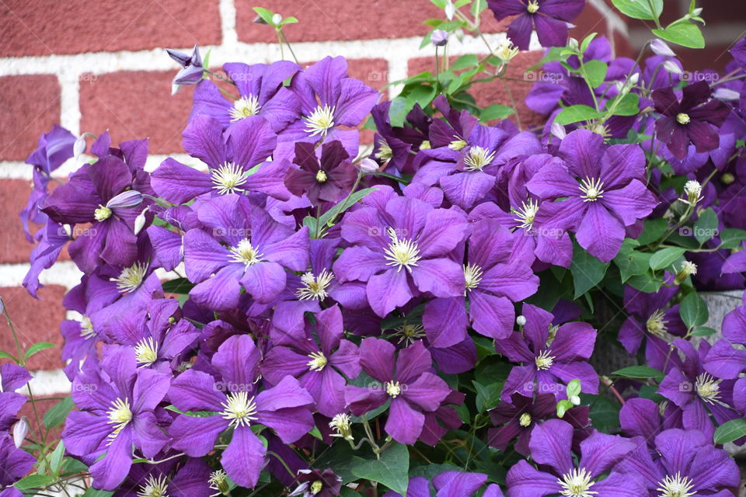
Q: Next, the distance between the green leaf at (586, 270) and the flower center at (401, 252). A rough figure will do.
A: Around 126 millimeters, point to point.
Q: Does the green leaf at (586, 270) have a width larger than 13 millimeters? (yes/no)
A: yes
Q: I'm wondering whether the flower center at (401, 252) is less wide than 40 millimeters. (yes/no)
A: yes
